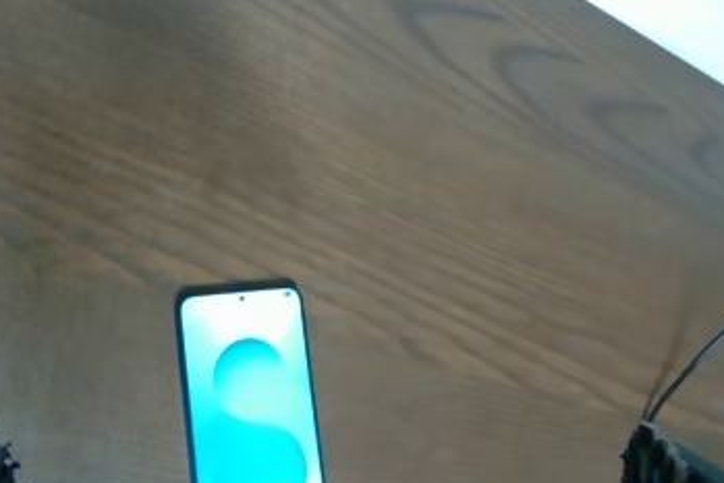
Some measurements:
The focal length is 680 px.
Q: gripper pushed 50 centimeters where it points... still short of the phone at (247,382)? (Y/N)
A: N
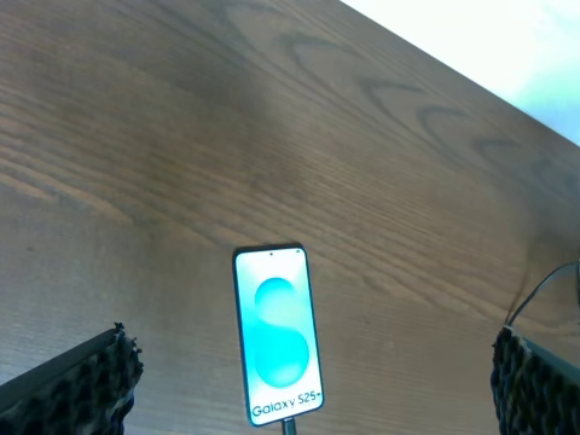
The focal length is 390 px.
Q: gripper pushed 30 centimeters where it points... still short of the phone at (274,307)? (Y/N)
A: N
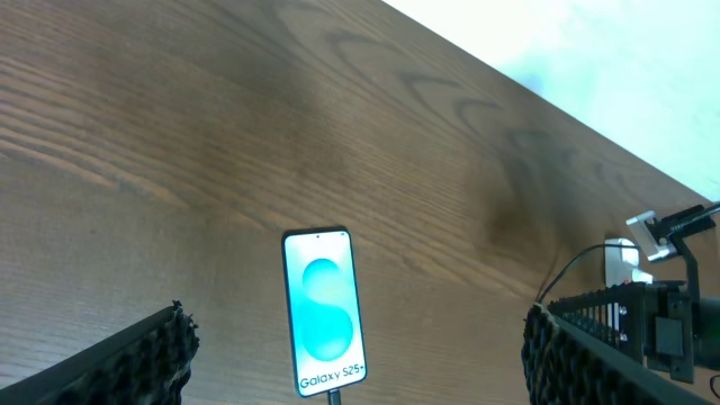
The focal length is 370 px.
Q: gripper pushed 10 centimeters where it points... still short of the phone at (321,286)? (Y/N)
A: Y
